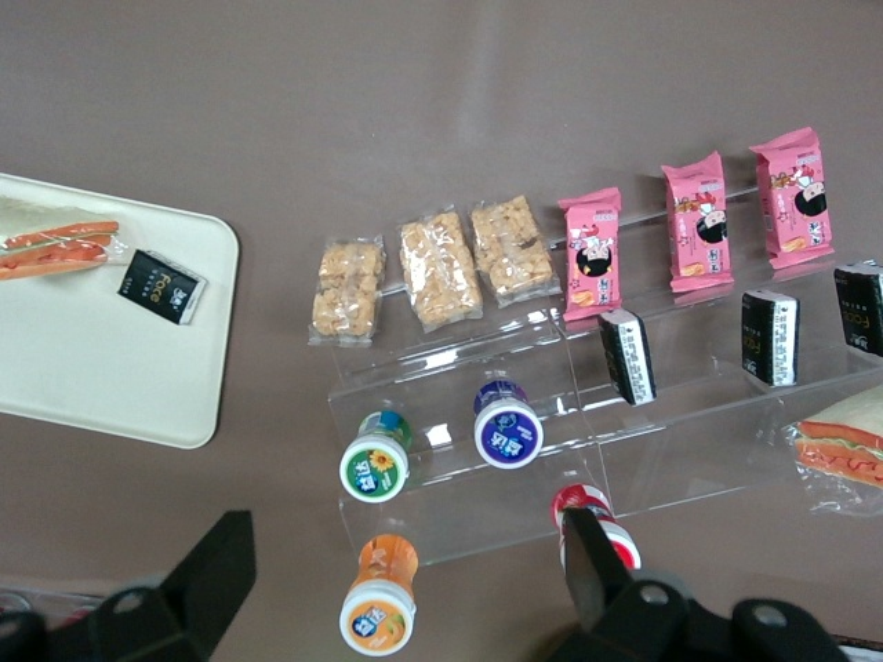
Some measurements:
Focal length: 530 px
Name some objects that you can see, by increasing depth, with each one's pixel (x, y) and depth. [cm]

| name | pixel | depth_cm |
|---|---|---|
| orange capped bottle | [378, 608] | 38.5 |
| small black box | [770, 320] | 44.0 |
| small black box | [624, 338] | 44.1 |
| pink snack package | [696, 202] | 49.0 |
| pink snack package | [789, 167] | 49.6 |
| wrapped sandwich | [35, 240] | 49.8 |
| pink snack package | [592, 288] | 50.9 |
| small black box | [157, 284] | 55.2 |
| clear plastic tray | [711, 428] | 58.8 |
| white tray | [76, 352] | 59.6 |

